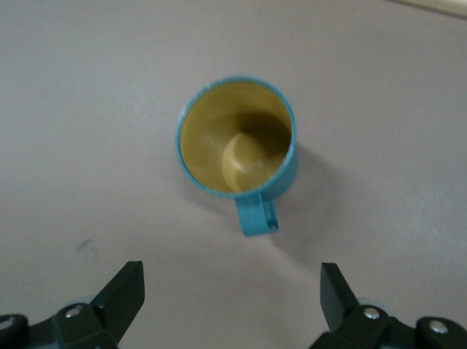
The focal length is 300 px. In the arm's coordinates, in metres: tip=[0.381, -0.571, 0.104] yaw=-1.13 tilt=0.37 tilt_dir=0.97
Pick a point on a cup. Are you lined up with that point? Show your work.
Cup: pixel (237, 129)
Going straight down, the gripper lands at: (264, 262)
Error right in the image: about -0.021 m
Error up in the image: about 0.124 m
Image right, in the arm's axes = (cos(yaw), sin(yaw)) = (cos(-1.13), sin(-1.13)) = (0.427, -0.904)
Image up, in the arm's axes = (-sin(yaw), cos(yaw)) = (0.904, 0.427)
Move = error right * image right + error up * image up = -0.021 * (0.427, -0.904) + 0.124 * (0.904, 0.427) = (0.103, 0.072) m
Goal = tip + move = (0.381, -0.571) + (0.103, 0.072) = (0.484, -0.499) m
Distance to move = sqrt(0.103^2 + 0.072^2) = 0.126 m
Lined up (within 0.02 m)? 0.126 >= 0.02, so no
